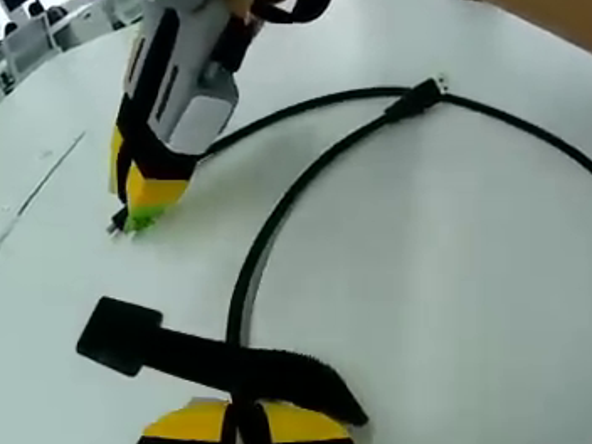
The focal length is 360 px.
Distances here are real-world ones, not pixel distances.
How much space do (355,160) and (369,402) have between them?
0.128 m

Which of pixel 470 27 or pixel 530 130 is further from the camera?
pixel 470 27

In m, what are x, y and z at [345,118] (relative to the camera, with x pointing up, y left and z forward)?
(0.067, -0.034, 0.226)

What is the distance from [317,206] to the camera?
181mm

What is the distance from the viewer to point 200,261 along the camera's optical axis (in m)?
0.172

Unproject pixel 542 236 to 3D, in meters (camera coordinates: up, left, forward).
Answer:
(-0.006, -0.120, 0.141)

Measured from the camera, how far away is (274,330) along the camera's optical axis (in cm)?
14.1

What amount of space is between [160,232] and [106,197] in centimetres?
7.1

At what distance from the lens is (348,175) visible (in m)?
0.191

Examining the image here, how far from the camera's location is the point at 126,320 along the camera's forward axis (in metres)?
0.156

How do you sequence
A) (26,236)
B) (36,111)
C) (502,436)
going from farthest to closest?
1. (36,111)
2. (26,236)
3. (502,436)

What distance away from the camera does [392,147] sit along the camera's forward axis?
0.199 meters

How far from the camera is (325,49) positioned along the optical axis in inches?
12.06

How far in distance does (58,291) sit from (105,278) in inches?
1.50

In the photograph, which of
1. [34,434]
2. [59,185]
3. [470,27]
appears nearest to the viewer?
[34,434]

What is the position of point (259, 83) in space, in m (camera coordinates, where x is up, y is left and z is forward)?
(0.117, 0.028, 0.284)

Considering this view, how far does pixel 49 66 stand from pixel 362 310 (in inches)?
37.08

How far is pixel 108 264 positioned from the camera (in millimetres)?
183

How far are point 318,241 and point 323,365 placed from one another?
6.2 centimetres

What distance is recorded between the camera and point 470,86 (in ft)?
0.744

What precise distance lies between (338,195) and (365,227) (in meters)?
0.025

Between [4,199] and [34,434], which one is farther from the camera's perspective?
[4,199]

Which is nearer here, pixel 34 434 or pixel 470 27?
pixel 34 434
